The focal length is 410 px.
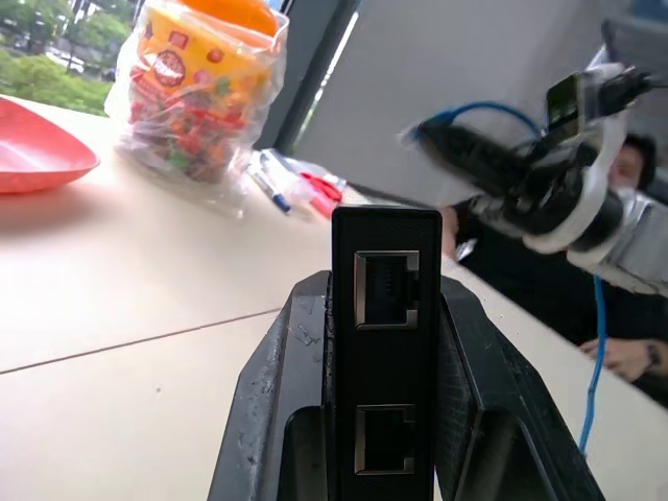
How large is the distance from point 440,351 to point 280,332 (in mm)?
29

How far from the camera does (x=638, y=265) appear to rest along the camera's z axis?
0.889 ft

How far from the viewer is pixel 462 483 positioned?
0.063 meters

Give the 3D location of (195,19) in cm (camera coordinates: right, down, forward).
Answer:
(-12.5, -21.0, 36.5)

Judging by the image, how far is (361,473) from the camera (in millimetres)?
74

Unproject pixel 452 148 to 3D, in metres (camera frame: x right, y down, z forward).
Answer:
(0.073, -0.065, 0.255)

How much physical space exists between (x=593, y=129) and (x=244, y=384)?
0.258 meters

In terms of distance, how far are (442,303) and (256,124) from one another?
0.434m

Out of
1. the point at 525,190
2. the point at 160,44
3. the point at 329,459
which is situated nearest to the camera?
the point at 329,459

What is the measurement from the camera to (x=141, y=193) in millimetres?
394

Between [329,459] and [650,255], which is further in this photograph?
[650,255]

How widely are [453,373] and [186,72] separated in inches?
16.00

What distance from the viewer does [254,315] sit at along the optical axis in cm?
31.6

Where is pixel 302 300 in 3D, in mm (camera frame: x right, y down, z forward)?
(-6, 9, 80)

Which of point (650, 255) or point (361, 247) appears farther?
point (650, 255)

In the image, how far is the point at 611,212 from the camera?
26.3 centimetres

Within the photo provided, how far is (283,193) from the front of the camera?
1.885ft

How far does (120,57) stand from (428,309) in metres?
0.470

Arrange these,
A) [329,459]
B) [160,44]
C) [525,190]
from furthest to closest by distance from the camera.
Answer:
[160,44]
[525,190]
[329,459]

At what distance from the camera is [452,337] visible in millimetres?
71

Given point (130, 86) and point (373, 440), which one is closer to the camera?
point (373, 440)

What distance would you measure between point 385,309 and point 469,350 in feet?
0.053

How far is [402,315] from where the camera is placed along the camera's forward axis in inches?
2.94
